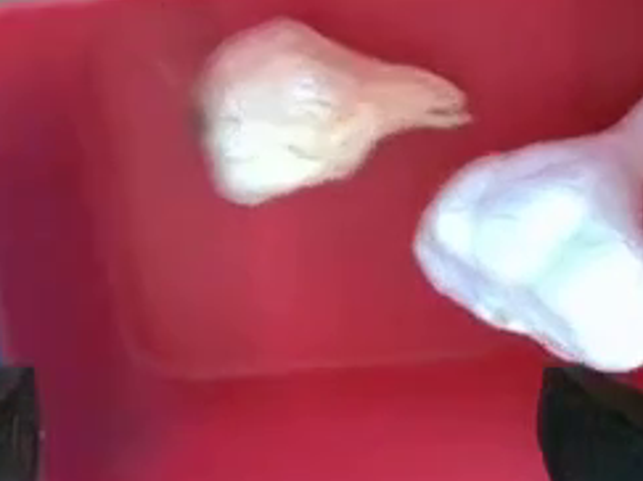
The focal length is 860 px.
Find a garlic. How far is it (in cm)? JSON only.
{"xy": [305, 101], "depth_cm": 18.7}
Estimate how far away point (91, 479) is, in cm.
21.9
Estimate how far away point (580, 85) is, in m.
0.21
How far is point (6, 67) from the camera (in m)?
0.19
